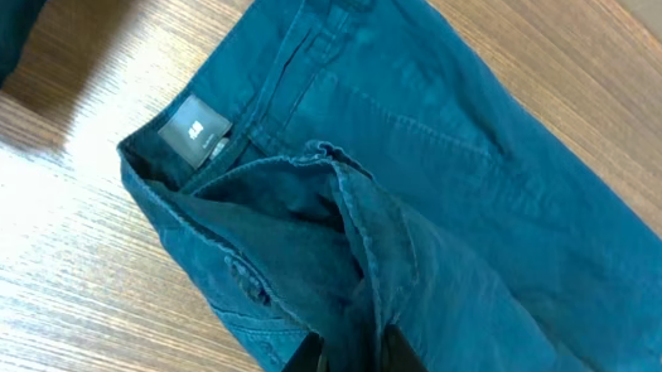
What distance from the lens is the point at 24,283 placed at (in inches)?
9.06

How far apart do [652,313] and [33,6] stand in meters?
0.52

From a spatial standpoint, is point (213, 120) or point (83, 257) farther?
point (213, 120)

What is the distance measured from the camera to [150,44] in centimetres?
26.2

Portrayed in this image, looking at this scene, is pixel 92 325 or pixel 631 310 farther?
pixel 631 310

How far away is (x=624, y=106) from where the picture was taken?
0.39 m

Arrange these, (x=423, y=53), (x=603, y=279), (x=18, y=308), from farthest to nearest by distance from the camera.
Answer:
(x=603, y=279)
(x=423, y=53)
(x=18, y=308)

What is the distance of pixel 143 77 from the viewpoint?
25.8cm

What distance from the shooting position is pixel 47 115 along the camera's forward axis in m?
0.24

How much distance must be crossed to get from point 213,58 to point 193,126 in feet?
0.15

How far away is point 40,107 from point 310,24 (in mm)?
170

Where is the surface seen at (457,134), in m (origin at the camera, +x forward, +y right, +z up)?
(0.316, 0.099, 0.040)

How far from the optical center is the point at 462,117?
31.7 centimetres

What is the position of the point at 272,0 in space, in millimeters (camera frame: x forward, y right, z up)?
(284, -39, 125)

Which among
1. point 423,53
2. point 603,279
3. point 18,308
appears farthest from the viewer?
point 603,279

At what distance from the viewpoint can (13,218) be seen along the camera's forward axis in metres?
0.23

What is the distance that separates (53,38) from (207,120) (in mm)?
93

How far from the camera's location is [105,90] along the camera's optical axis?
0.825 feet

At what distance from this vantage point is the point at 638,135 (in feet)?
1.28

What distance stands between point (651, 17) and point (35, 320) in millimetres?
566

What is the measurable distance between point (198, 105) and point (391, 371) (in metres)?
0.23

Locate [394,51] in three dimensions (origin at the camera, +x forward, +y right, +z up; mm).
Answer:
(305, 47, 100)

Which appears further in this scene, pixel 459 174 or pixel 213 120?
pixel 459 174
